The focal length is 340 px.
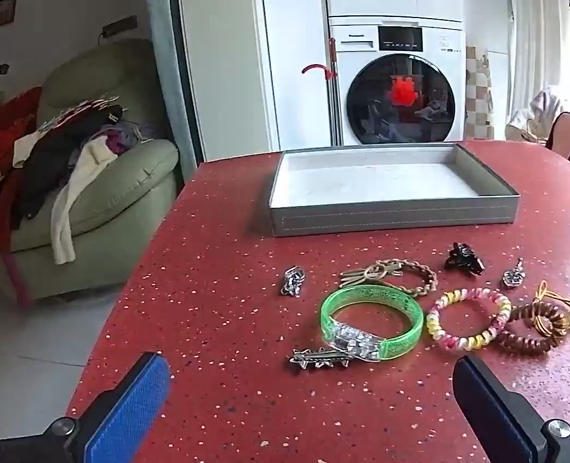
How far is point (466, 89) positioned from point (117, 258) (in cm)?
162.6

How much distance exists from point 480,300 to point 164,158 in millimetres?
1066

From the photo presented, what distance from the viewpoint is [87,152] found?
1.033m

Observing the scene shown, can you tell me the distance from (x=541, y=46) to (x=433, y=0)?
493mm

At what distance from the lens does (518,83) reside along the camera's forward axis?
1.107 metres

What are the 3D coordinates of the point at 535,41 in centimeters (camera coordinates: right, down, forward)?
(100.2, -82.2, 94.2)

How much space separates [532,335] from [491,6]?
5.770ft

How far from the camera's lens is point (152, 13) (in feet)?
3.226

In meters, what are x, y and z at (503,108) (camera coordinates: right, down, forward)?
(1.125, -0.678, 1.423)

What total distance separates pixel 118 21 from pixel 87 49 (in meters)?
0.289

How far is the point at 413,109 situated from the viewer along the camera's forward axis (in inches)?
53.10

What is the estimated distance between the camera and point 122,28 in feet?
5.408

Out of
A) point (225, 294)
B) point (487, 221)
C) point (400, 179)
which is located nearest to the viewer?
point (225, 294)

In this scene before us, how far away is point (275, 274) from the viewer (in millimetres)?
313

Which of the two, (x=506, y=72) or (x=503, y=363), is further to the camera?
(x=506, y=72)

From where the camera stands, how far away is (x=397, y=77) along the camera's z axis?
128.6cm

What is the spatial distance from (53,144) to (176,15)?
62.4 cm

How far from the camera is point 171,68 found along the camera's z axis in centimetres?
108.9

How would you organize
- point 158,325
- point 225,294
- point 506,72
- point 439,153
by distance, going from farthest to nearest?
point 506,72 → point 439,153 → point 225,294 → point 158,325

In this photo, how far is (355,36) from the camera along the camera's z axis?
1.221 metres

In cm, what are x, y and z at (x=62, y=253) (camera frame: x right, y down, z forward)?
(-74.5, 5.7, 95.3)

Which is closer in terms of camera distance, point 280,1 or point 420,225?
point 420,225
